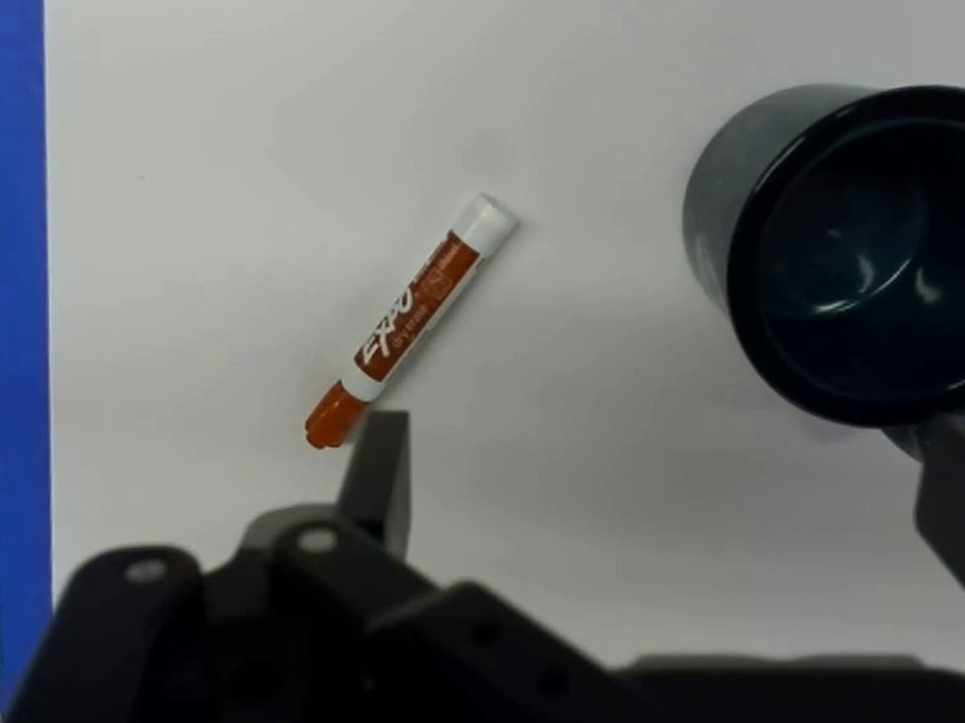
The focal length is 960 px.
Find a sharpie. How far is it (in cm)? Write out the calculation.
Location: (413, 317)
Endpoints: (309, 444), (501, 205)
Apparent size = √((501 - 309)² + (444 - 205)²) = 307 px
Physical size ≈ 12.1 cm
Depth = focal length × physical size / apparent size = 960 × 12.1 / 307 = 37.8 cm
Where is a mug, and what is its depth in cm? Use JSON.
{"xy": [735, 193], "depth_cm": 28.3}
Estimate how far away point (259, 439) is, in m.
0.39
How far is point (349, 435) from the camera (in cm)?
38.6
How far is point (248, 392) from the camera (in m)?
0.39
